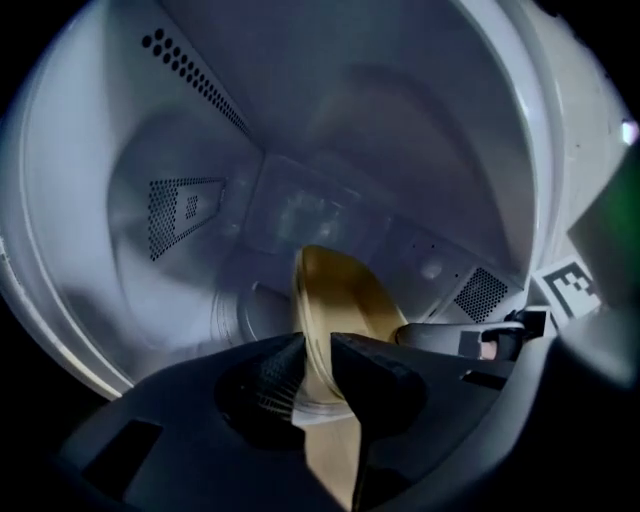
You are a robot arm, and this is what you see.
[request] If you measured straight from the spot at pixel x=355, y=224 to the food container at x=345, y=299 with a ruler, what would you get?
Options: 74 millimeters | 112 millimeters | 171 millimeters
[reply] 171 millimeters
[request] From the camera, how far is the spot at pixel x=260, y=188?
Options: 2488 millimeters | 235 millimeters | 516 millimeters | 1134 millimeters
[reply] 235 millimeters
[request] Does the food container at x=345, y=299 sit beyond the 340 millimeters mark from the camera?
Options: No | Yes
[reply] No
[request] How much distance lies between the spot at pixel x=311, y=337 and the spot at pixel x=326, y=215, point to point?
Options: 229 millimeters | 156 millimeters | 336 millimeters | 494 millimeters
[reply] 229 millimeters
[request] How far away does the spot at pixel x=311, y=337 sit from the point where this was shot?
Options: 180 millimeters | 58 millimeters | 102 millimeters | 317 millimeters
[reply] 102 millimeters
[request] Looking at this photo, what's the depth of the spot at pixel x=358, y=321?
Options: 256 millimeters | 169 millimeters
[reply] 169 millimeters
